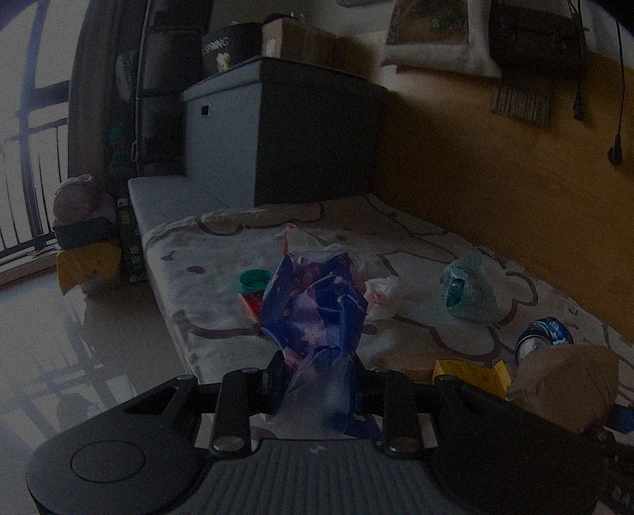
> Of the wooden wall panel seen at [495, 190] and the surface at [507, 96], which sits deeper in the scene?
wooden wall panel seen at [495, 190]
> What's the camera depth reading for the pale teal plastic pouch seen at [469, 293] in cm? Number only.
35.5
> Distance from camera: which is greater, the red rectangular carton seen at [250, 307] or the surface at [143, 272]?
surface at [143, 272]
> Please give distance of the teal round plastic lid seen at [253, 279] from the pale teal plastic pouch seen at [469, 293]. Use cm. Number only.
29.3
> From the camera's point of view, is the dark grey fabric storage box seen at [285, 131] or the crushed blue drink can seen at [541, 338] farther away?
dark grey fabric storage box
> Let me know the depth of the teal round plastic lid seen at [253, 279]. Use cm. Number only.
40.1
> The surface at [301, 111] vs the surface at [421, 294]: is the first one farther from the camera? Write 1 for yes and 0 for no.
1
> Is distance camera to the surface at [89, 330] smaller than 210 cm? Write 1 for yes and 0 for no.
1
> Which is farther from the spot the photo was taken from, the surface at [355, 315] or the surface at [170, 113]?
surface at [170, 113]
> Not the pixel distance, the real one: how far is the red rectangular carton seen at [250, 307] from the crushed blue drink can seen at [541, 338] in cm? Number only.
34.6
